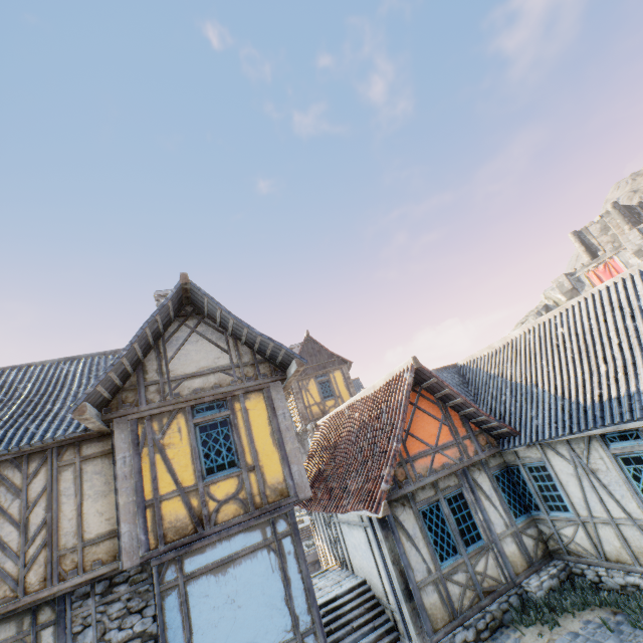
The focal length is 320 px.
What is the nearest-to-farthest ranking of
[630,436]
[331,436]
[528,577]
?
[630,436]
[528,577]
[331,436]

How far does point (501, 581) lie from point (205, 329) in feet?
33.1

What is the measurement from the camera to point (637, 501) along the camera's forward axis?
682cm

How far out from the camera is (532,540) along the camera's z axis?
879cm

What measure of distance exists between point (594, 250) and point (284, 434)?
155ft

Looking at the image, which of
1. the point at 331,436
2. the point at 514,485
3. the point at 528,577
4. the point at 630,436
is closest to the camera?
the point at 630,436

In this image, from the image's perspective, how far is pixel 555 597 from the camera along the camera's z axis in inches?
296

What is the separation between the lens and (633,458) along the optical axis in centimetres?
680

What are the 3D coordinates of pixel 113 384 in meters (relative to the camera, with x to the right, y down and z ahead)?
(-4.71, 1.42, 7.27)

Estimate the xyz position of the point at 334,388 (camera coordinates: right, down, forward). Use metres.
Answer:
(0.86, 4.56, 21.92)

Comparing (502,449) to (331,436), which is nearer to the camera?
(502,449)

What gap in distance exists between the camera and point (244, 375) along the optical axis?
28.7 ft

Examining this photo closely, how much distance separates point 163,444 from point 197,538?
7.00 feet

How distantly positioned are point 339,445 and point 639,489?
25.8 feet

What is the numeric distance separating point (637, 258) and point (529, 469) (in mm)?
35169

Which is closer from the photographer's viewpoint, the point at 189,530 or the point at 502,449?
the point at 189,530

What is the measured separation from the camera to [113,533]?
716 centimetres

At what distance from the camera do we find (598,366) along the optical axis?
7672mm

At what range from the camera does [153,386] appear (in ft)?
26.2

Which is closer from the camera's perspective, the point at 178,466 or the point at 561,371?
the point at 178,466

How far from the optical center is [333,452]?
39.4 feet

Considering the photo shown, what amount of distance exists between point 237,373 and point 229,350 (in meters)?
0.69

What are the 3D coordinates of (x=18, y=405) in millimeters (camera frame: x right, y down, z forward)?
(-7898, 2187, 8383)
